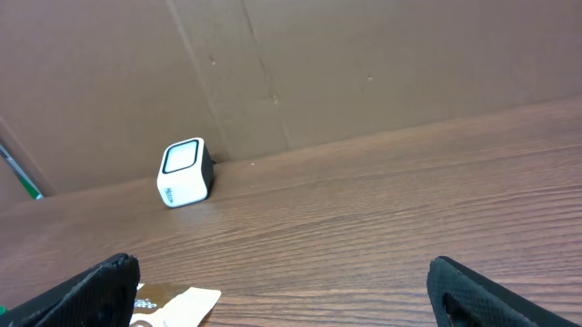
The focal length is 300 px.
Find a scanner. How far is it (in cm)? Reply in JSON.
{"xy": [185, 173], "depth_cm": 55.0}
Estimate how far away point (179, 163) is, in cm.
57.6
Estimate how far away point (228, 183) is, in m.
0.60
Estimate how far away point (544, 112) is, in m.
0.50
